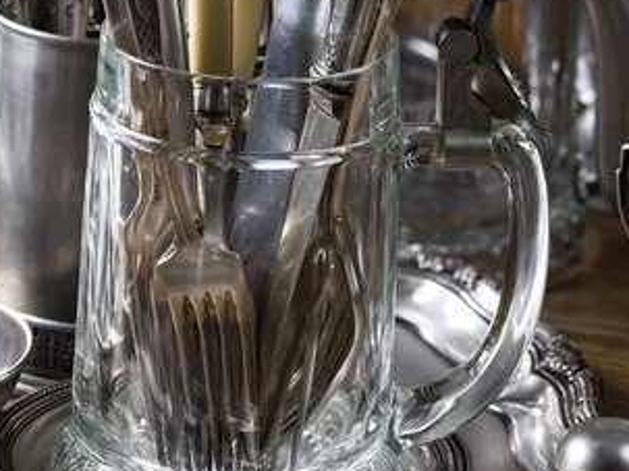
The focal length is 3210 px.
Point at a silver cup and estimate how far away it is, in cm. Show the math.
Pixel: (34, 183)
Edge pixels: (34, 30), (38, 378)
Apparent size = sqrt((38 - 34)^2 + (378 - 30)^2) = 348 px
True size: about 11.1 cm
Distance from the camera = focal length * true size / apparent size = 3210 * 11.1 / 348 = 102.4 cm
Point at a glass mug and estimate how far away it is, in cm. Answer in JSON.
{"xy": [281, 347], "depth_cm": 91.0}
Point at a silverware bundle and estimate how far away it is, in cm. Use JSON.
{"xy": [245, 7], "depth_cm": 91.9}
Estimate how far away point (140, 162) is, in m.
0.911
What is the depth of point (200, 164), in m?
0.899
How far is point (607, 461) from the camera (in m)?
0.878
